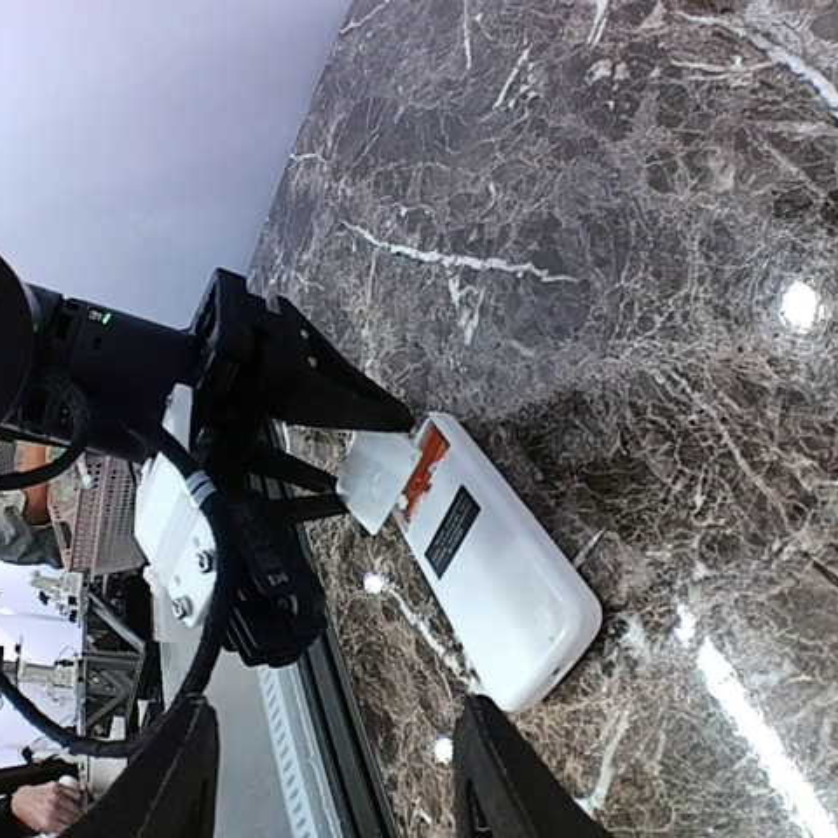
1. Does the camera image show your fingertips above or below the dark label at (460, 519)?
Below
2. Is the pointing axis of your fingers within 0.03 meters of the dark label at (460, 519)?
Nope
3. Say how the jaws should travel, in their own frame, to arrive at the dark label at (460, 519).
Right by 0.048 meters, down by 0.048 meters, forward by 0.130 meters
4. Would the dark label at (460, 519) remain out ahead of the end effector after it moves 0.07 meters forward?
Yep
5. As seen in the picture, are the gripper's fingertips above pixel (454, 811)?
Yep
